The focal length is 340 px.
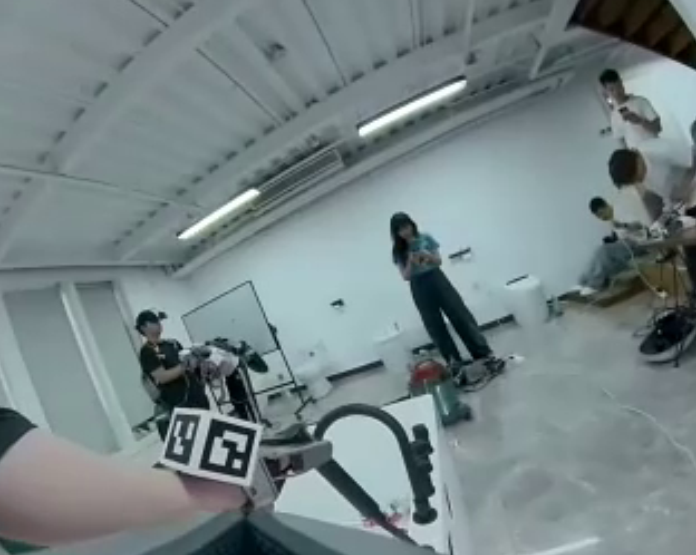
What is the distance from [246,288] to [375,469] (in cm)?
316.0

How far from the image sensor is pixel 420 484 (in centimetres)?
68.6

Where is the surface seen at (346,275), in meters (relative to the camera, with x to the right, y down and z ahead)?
(-0.012, -0.036, 4.927)

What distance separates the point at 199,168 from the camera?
3408mm

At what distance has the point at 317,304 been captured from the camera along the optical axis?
4.990 metres

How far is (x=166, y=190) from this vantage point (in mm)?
3415

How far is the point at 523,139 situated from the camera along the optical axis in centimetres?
453.9

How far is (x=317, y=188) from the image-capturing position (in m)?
4.665

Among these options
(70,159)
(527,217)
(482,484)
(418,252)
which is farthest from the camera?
(527,217)

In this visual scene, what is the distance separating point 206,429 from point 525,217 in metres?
5.054

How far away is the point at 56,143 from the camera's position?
1.887m

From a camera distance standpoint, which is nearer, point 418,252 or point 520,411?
point 520,411

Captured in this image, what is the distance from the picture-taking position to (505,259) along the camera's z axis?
181.05 inches

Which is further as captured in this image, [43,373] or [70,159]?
[43,373]

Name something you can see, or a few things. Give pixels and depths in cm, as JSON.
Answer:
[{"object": "faucet", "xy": [420, 471], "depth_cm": 70.9}]

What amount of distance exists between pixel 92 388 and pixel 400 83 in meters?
4.776

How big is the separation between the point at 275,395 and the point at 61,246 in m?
3.543

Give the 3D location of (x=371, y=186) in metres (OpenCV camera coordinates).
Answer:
(0.349, -1.291, 4.897)
